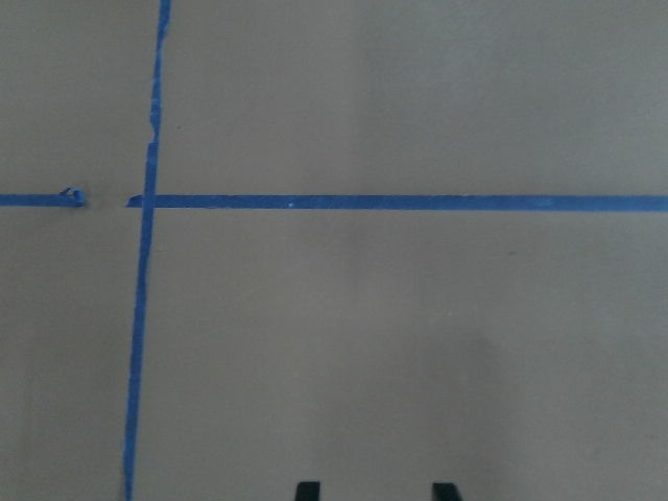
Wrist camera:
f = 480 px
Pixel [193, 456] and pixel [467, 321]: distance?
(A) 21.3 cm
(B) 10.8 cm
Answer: (A)
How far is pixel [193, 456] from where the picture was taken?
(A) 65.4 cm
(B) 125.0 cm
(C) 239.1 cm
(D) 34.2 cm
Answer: (D)
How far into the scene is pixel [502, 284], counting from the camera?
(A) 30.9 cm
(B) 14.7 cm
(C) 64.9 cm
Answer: (A)
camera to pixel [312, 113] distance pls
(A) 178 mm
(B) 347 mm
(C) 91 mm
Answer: (B)
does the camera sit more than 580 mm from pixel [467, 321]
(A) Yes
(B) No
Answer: (B)
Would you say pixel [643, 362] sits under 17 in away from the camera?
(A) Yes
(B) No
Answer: (A)
